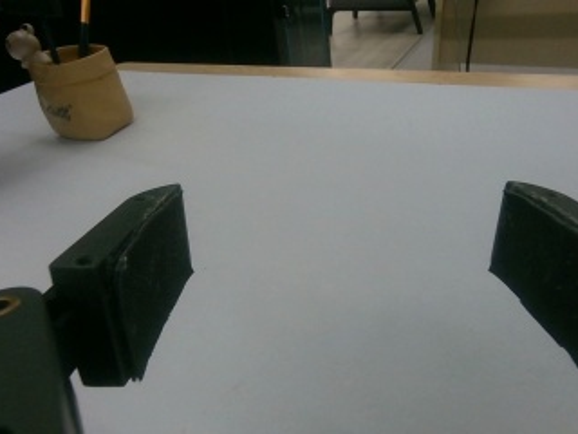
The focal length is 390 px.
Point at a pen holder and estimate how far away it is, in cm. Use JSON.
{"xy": [87, 109], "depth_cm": 37.6}
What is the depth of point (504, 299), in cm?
18.8
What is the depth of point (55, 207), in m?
0.30
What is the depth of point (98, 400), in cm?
17.2
